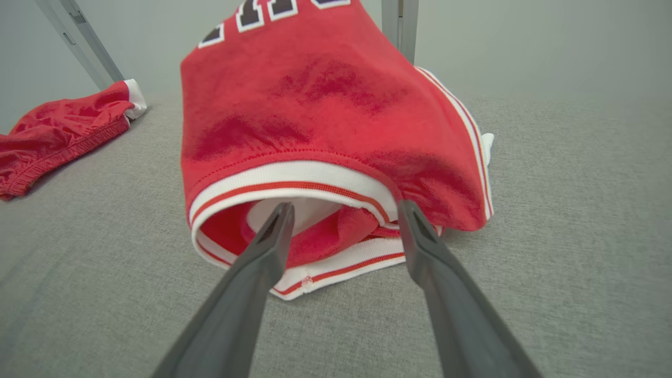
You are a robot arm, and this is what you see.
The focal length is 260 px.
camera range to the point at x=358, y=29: 128 mm
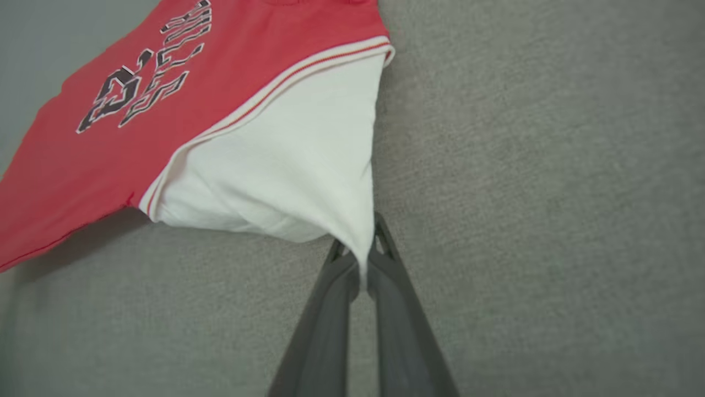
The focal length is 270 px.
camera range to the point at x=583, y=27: 131 mm
